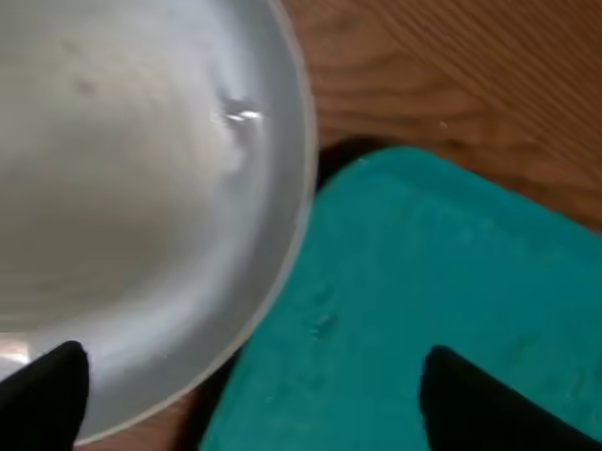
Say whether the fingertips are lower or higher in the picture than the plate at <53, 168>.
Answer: In the picture, the fingertips appear lower than the plate at <53, 168>.
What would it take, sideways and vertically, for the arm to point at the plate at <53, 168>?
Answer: The horizontal and vertical correction to target the plate at <53, 168> is 66mm to the left and 21mm up.
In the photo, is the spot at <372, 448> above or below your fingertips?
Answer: In the photo, the spot at <372, 448> is below the fingertips.
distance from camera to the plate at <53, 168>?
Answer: The range from the camera to the plate at <53, 168> is 144mm.
